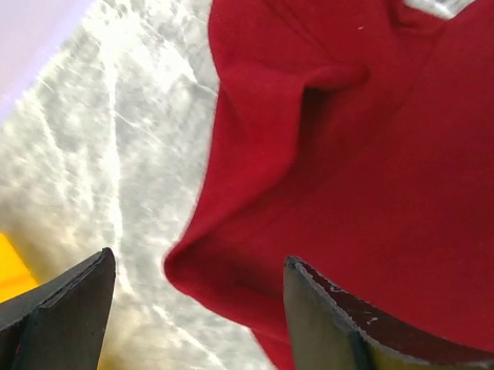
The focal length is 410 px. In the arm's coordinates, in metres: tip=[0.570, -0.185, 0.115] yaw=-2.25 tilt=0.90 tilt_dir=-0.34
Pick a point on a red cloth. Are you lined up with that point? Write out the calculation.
Red cloth: at (382, 143)
Spot straight below the gripper: (264, 240)
Offset right in the image: about 0.059 m
Offset up in the image: about 0.051 m
Image right, in the arm's axes = (cos(yaw), sin(yaw)) = (cos(-2.25), sin(-2.25)) = (-0.628, -0.778)
Image up, in the arm's axes = (-sin(yaw), cos(yaw)) = (0.778, -0.628)
Move = offset right * image right + offset up * image up = 0.059 * (-0.628, -0.778) + 0.051 * (0.778, -0.628) = (0.003, -0.078) m
Goal = tip + move = (0.570, -0.185) + (0.003, -0.078) = (0.573, -0.263) m
Distance to move = sqrt(0.003^2 + (-0.078)^2) = 0.078 m
Lined up (within 0.02 m)? 0.078 >= 0.02, so no
